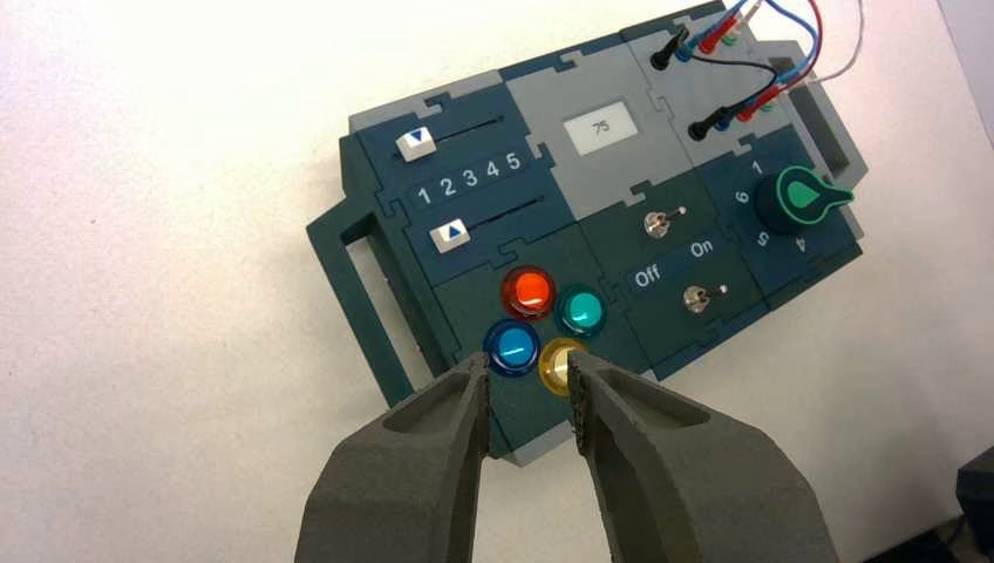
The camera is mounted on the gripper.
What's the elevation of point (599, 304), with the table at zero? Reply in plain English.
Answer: Its height is 9.5cm.
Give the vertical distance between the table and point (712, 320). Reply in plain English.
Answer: Its height is 8.5cm.
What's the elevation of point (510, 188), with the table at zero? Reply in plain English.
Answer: It's 8.5cm up.
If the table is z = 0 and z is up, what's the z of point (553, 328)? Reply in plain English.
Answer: It's 8.6cm up.
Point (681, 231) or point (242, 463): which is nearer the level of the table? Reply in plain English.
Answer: Point (242, 463) is lower.
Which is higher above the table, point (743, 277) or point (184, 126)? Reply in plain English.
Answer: It's point (743, 277).
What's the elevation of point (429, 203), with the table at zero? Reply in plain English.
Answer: Its height is 8.7cm.
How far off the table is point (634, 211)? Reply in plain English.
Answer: Its height is 8.5cm.
